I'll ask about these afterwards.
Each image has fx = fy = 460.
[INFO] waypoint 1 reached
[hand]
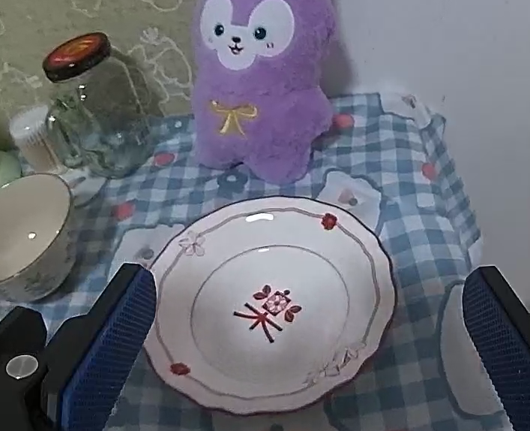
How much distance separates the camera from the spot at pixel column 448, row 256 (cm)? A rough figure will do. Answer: 33 cm or so.
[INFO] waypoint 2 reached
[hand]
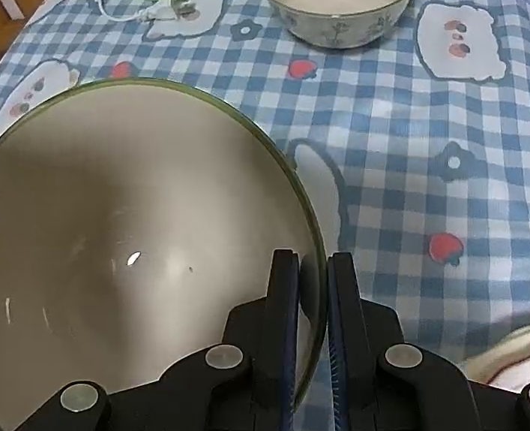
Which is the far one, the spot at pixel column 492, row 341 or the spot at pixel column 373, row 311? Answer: The spot at pixel column 492, row 341 is the farther one.
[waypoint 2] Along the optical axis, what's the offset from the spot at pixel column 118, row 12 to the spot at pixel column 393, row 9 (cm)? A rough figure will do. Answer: Looks like -14 cm.
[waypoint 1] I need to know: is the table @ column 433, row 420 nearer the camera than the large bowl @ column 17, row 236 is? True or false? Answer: true
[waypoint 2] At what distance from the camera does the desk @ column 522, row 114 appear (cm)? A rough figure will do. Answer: Maybe 31 cm.
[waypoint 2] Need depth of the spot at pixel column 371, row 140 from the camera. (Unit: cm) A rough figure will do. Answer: Looks like 32 cm.
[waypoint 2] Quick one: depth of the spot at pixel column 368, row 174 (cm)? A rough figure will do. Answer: Close to 31 cm.
